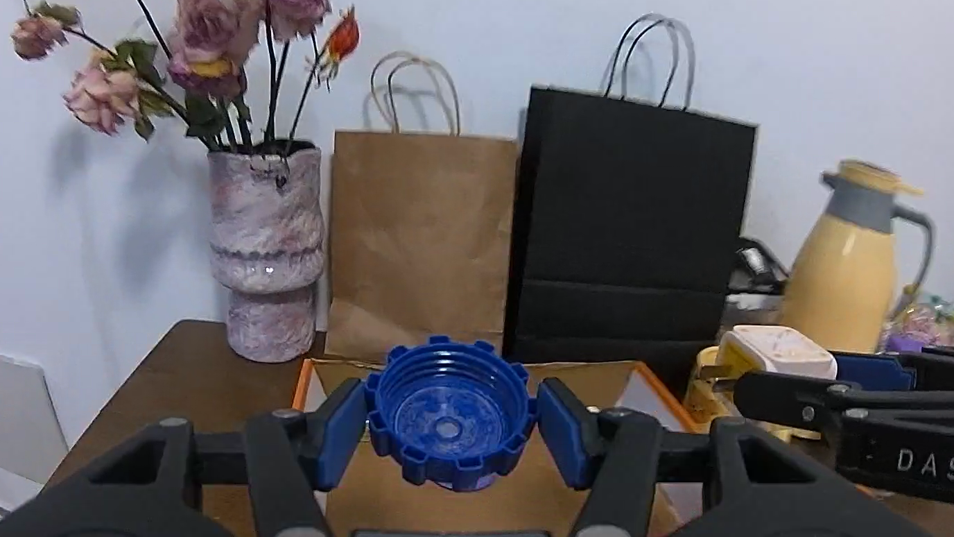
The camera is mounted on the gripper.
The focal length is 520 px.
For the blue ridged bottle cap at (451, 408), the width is 4.7 cm.
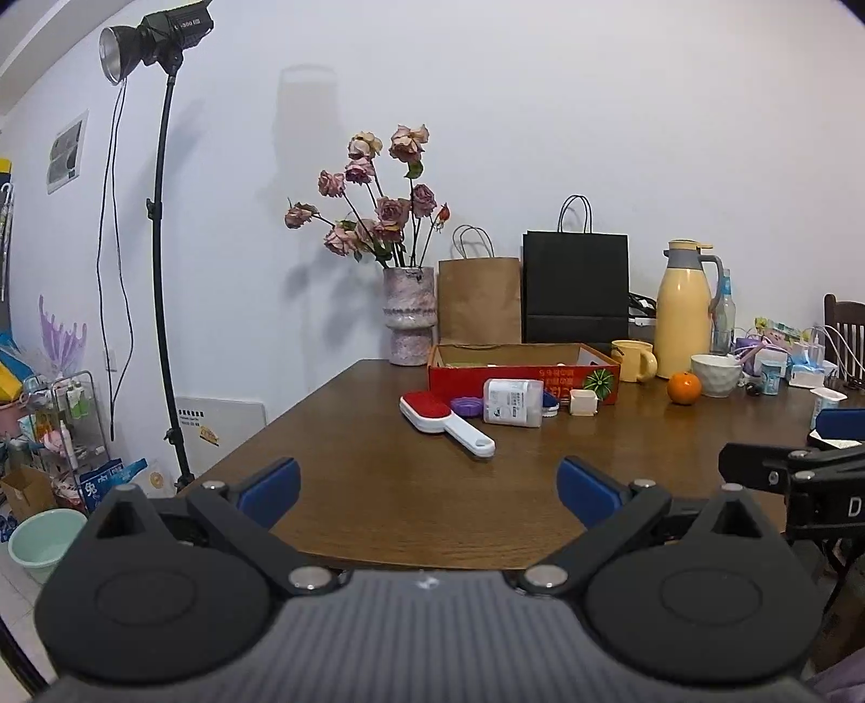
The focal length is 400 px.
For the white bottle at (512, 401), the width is 8.4 cm.
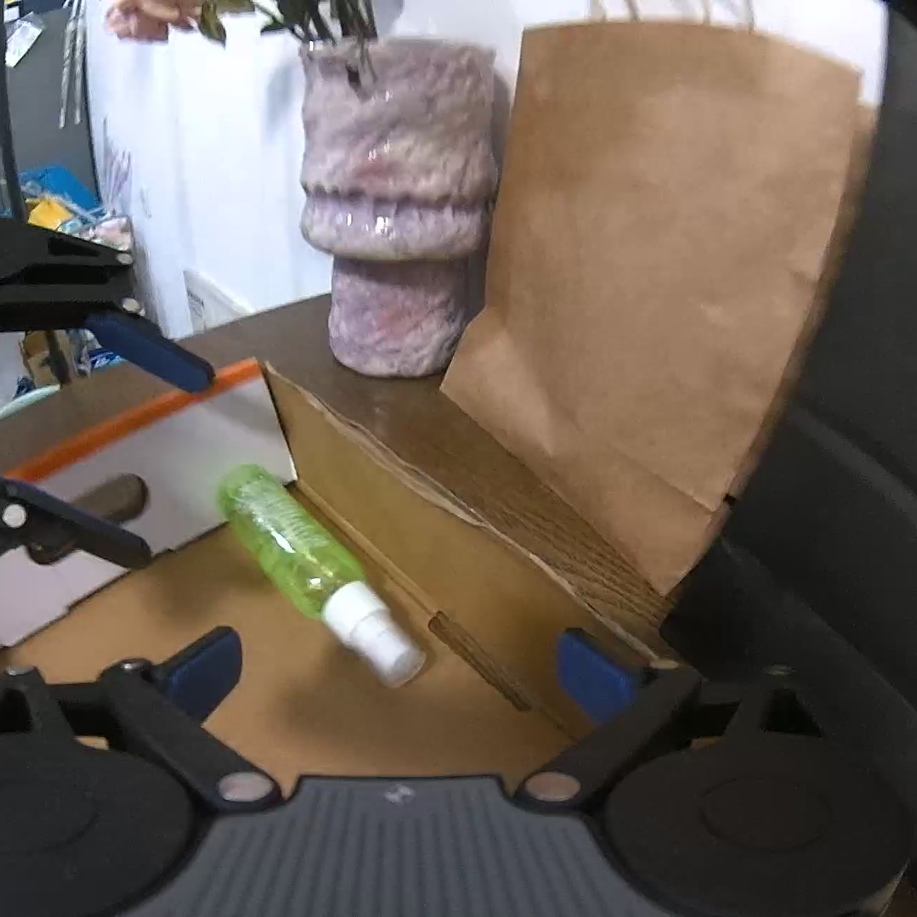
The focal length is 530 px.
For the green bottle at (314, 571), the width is 3.2 cm.
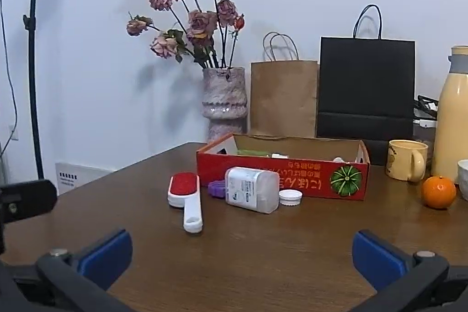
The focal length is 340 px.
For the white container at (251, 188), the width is 8.8 cm.
